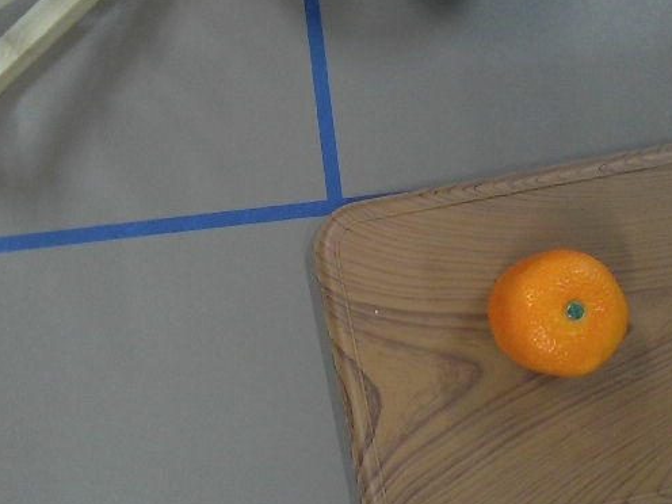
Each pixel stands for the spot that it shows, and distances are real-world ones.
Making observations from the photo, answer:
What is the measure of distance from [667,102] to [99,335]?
401 mm

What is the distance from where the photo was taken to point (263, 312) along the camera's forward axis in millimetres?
395

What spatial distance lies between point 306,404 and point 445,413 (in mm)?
84

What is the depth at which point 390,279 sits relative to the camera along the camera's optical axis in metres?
0.390

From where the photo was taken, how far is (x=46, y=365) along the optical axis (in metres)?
0.381

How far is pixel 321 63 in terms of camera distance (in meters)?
0.420

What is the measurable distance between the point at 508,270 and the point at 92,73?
0.293 m

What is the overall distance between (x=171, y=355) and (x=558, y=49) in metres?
0.325

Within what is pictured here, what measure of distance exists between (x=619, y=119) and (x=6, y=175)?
403 mm

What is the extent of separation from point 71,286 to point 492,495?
11.28 inches

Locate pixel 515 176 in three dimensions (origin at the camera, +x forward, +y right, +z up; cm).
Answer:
(40.5, 11.3, 4.8)

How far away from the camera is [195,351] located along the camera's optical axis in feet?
1.275

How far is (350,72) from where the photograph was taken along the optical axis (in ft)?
1.378

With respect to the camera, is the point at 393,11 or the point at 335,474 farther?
the point at 393,11

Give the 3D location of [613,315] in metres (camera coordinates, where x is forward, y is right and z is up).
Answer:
(0.344, 0.147, -0.034)

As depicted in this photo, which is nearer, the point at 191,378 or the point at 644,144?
the point at 191,378

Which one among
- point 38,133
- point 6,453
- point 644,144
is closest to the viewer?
point 6,453

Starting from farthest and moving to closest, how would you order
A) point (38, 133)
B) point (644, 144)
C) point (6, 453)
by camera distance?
point (644, 144) → point (38, 133) → point (6, 453)

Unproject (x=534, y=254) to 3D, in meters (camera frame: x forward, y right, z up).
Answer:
(0.398, 0.123, -0.001)

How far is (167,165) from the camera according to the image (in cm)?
40.3

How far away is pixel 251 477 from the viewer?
38.1 centimetres

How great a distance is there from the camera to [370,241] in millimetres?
392

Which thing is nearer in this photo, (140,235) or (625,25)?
(140,235)
